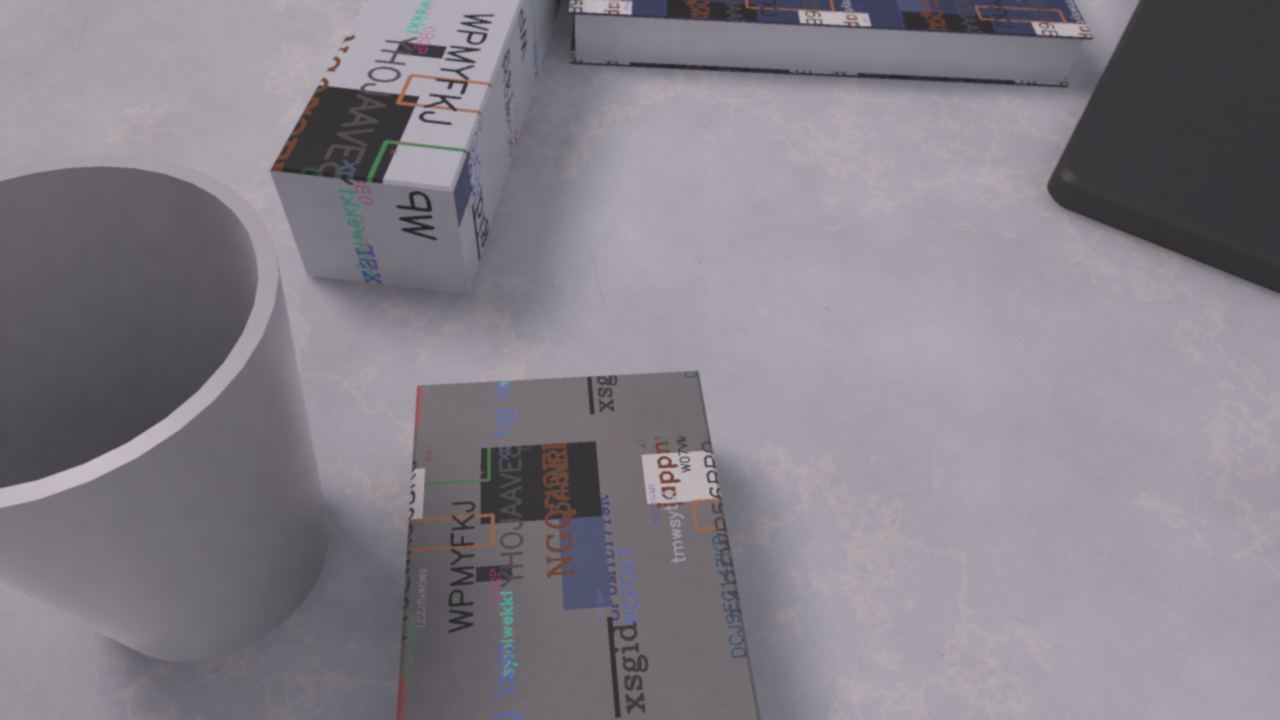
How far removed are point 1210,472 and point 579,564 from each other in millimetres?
165

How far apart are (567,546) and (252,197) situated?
0.17m

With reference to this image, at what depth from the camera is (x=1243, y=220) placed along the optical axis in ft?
0.88

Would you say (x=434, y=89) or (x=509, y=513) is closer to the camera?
(x=509, y=513)

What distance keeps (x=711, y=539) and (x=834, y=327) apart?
0.311ft

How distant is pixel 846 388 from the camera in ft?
0.77

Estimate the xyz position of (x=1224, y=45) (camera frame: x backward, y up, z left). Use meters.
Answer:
(-0.326, 0.115, -0.214)

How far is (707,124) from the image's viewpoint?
0.30 metres

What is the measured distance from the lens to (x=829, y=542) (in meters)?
0.21

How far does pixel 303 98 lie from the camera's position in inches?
11.79

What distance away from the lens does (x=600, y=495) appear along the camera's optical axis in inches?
7.09

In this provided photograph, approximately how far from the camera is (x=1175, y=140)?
0.29m

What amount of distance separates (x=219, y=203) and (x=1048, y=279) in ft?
0.73

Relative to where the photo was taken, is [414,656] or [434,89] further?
[434,89]

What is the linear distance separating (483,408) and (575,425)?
0.80 inches

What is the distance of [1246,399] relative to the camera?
0.24 metres

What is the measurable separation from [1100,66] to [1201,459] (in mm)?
176

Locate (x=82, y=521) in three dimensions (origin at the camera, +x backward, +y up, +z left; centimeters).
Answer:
(-12.2, -2.2, 7.7)

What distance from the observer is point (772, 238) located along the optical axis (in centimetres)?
26.9

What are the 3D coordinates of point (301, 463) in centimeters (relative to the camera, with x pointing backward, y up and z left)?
(-16.6, -1.9, 6.3)
